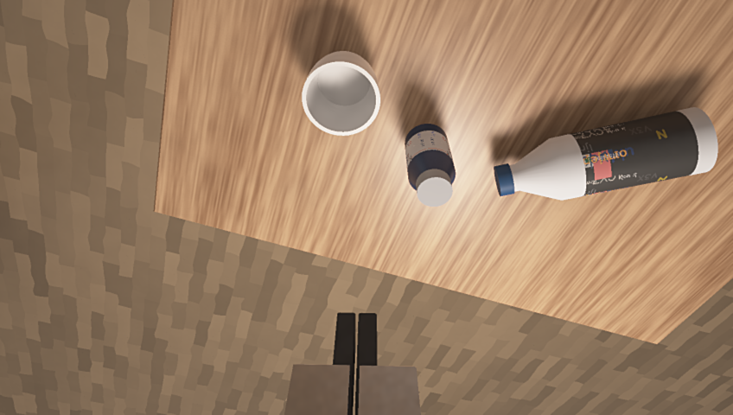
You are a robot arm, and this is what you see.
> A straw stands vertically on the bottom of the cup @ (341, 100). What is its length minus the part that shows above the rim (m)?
0.042 meters
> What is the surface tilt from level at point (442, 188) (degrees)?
0 deg
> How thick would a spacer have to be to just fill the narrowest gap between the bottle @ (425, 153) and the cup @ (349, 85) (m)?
0.049 meters
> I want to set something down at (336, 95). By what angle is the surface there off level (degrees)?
0 deg
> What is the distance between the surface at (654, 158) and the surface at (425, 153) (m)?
0.196 meters
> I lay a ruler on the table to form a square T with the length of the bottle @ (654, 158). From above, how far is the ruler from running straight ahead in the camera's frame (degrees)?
15 deg
